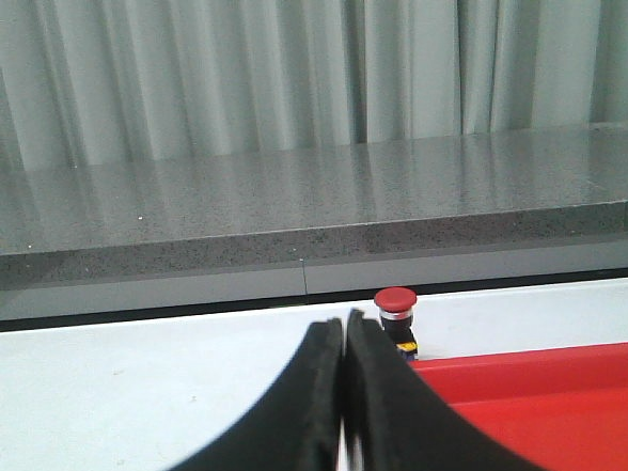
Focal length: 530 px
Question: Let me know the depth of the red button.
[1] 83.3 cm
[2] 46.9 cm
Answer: 2

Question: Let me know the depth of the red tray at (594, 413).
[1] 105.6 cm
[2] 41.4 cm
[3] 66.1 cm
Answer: 2

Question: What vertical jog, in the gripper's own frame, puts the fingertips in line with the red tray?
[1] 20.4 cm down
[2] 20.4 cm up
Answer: 1

